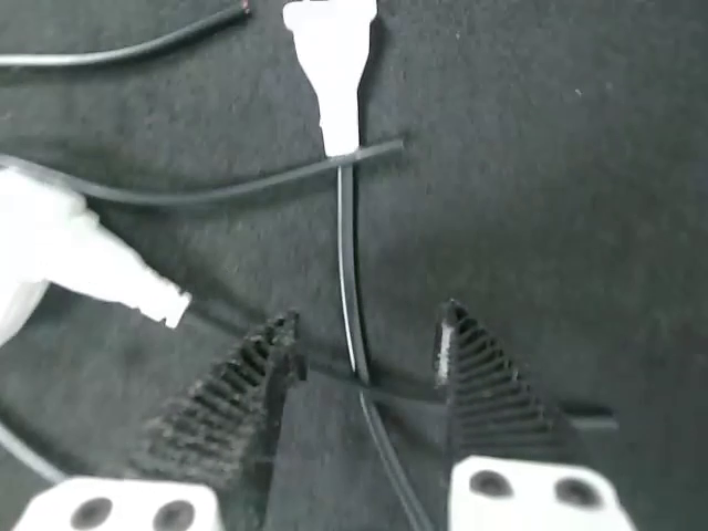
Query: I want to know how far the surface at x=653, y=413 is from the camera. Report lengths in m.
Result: I'd estimate 0.15 meters.
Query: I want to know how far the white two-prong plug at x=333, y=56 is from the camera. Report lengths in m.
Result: I'd estimate 0.14 meters.
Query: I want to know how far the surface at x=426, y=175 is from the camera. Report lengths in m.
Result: I'd estimate 0.14 meters.
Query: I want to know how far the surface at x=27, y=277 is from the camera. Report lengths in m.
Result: I'd estimate 0.13 meters.
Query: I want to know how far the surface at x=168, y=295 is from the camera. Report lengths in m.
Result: I'd estimate 0.13 meters.
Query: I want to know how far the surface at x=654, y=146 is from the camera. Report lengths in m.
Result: I'd estimate 0.14 meters.
